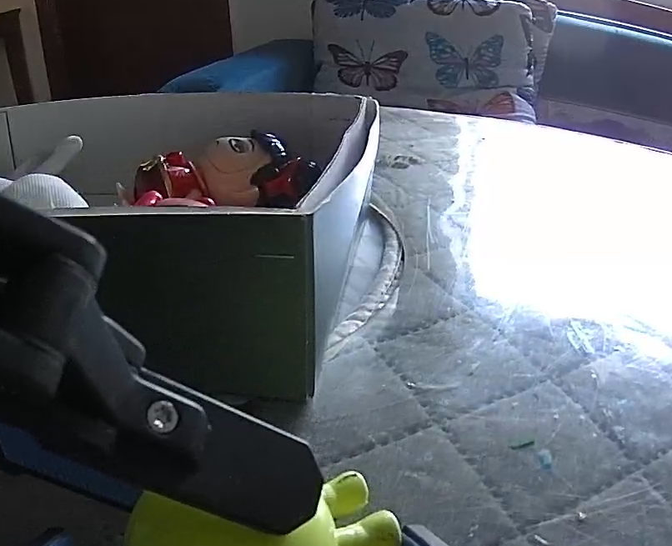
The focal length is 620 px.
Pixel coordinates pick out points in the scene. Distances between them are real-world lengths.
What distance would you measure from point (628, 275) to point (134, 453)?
0.296 m

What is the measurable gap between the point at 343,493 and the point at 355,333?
12.4 cm

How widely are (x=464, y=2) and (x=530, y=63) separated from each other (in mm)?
235

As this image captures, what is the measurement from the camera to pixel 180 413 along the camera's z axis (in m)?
0.094

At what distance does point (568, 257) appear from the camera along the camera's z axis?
12.89 inches

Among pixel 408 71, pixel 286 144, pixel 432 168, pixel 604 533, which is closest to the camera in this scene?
pixel 604 533

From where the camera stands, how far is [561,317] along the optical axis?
0.275 m

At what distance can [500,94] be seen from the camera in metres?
1.531

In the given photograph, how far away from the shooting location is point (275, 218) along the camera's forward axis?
183 millimetres

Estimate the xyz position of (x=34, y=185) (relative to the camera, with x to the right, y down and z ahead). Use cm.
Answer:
(-14.5, -4.8, 27.9)

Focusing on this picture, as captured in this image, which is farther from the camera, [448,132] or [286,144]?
[448,132]

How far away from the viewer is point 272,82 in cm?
151.9

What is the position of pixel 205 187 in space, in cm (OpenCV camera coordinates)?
(-6.4, -4.3, 30.5)

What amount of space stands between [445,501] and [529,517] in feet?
0.090

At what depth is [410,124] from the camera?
1.796 ft

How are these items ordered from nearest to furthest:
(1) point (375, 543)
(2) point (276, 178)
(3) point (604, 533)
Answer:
(1) point (375, 543), (3) point (604, 533), (2) point (276, 178)

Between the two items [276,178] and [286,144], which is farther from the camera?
[286,144]

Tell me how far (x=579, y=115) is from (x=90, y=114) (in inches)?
64.33

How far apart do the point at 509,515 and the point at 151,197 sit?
0.215 meters

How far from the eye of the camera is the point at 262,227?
0.185m

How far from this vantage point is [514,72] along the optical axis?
1.537m

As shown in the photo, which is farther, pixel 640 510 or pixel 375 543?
pixel 640 510

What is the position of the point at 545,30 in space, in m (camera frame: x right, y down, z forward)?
(0.592, -0.683, 1.562)
